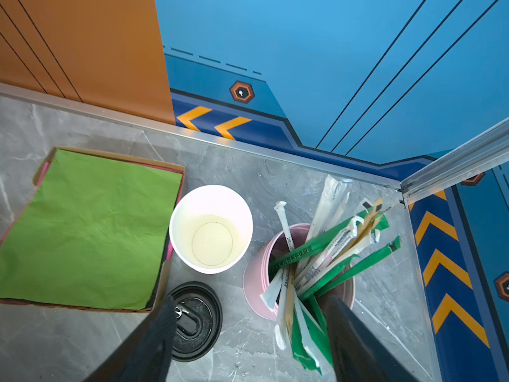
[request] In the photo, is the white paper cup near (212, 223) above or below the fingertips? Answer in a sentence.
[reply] In the photo, the white paper cup near (212, 223) is above the fingertips.
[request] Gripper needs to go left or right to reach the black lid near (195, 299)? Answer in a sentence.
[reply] To center on the black lid near (195, 299), the arm must translate left.
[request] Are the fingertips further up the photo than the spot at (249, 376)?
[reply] Yes.
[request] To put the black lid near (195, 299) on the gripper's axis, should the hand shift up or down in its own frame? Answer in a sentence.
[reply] To aim directly at the black lid near (195, 299), the end effector must shift, in its own frame, down.
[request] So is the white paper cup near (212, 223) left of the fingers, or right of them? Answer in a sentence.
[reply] From the hand's current position, the white paper cup near (212, 223) is to the left.
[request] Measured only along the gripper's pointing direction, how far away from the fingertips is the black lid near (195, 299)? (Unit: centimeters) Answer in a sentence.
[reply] In the gripper's forward direction, the gap from the tips to the black lid near (195, 299) measures 13.8 cm.
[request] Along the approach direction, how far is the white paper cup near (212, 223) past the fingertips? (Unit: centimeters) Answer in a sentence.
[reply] Looking down the gripper's axis, the fingertips are behind the white paper cup near (212, 223) by 21.4 cm.
